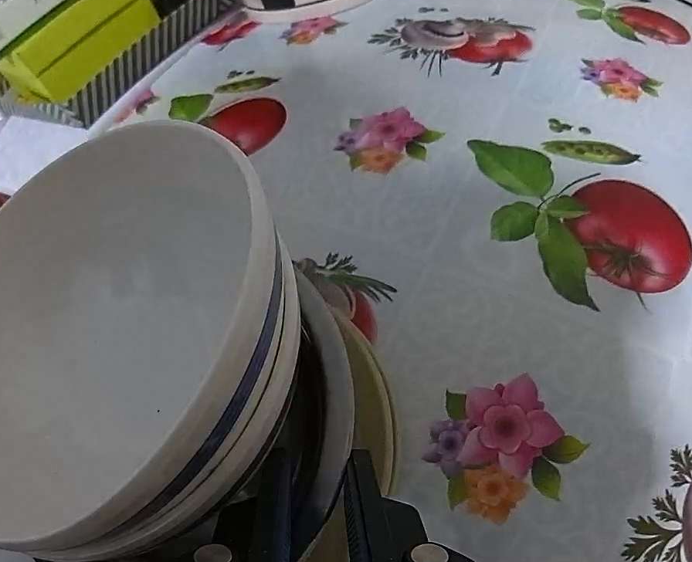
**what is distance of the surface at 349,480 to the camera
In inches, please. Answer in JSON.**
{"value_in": 4}

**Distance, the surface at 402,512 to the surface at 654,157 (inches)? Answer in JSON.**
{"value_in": 9}

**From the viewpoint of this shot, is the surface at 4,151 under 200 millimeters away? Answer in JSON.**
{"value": false}

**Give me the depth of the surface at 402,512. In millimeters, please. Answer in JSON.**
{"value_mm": 87}

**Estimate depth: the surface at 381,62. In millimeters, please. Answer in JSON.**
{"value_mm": 313}

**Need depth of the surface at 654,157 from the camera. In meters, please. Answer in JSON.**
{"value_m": 0.22}

